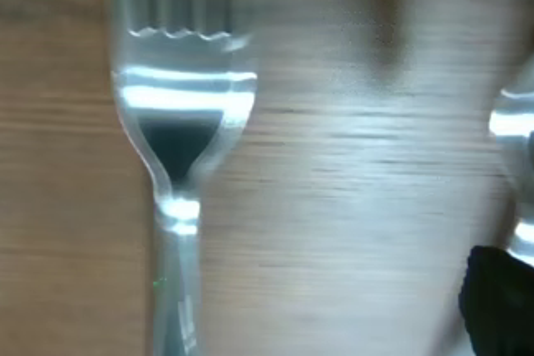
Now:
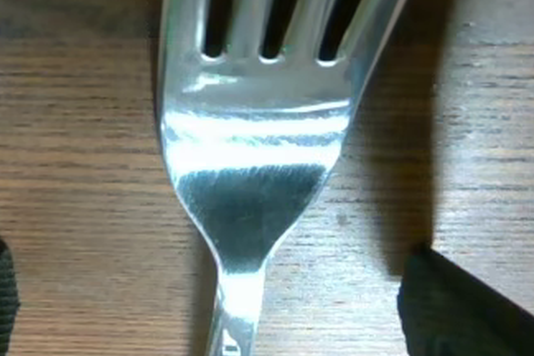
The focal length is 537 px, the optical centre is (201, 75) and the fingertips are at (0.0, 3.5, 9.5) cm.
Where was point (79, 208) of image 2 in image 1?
[67, 148]
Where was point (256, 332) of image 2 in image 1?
[199, 254]
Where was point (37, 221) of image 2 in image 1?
[35, 159]
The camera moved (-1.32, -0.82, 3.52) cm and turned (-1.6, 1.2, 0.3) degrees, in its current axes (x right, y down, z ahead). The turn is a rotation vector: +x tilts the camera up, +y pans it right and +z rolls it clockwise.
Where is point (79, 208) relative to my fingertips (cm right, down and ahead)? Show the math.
Match in image 1: (67, 148)
Lens distortion: small
Without the rotation = (67, 148) rotated by (1.6, -1.2, -0.3) degrees = (56, 134)
Parallax in y = 134 - 208 = -74 px
Pixels from centre = 134 - 75 = 59 px
Depth = (focal length * move down - pixels from centre * move ahead) / parallax = (537 * (-0.82) - 59 * 3.52) / (-74) = (-440.34 - 207.68) / (-74) = -648.02 / (-74) = 8.8 cm
Right of the camera = (x - centre x) * depth / focal length = (79 - 201) * 8.8 / 537 = -2.0 cm
Down from the camera = (y - centre y) * depth / focal length = (208 - 75) * 8.8 / 537 = 2.2 cm
From the fingertips = (right, down, depth) - fingertips = (-2.0, 2.2, 8.8) - (0.0, 3.5, 9.5) = (-2.0, -1.3, -0.7) cm
Between the fingers? maybe
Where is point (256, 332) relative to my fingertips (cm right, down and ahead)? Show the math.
Match in image 1: (199, 254)
Lens distortion: small
Without the rotation = (199, 254) rotated by (1.6, -1.2, -0.3) degrees = (189, 238)
Parallax in y = 238 - 332 = -94 px
Pixels from centre = 238 - 75 = 163 px
Depth = (focal length * move down - pixels from centre * move ahead) / parallax = (537 * (-0.82) - 163 * 3.52) / (-94) = (-440.34 - 573.76) / (-94) = -1014.1 / (-94) = 10.8 cm
Right of the camera = (x - centre x) * depth / focal length = (256 - 201) * 10.8 / 537 = 1.1 cm
Down from the camera = (y - centre y) * depth / focal length = (332 - 75) * 10.8 / 537 = 5.2 cm
From the fingertips = (right, down, depth) - fingertips = (1.1, 5.2, 10.8) - (0.0, 3.5, 9.5) = (1.1, 1.7, 1.3) cm
Between the fingers? no
